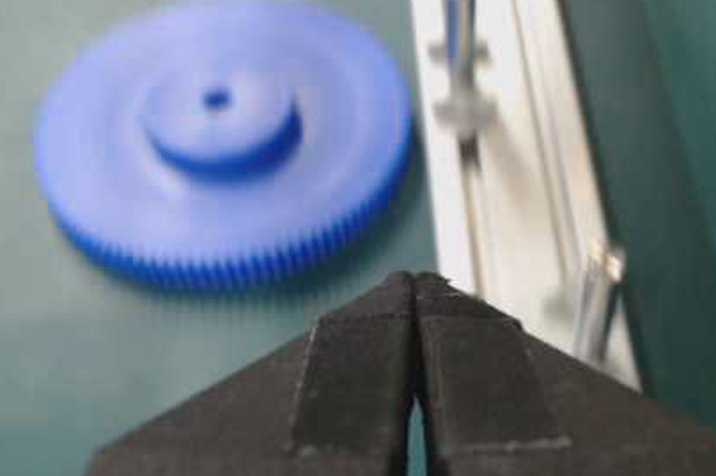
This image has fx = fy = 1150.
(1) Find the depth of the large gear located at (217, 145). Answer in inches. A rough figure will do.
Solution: 17
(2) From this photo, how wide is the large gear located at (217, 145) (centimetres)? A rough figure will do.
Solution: 14
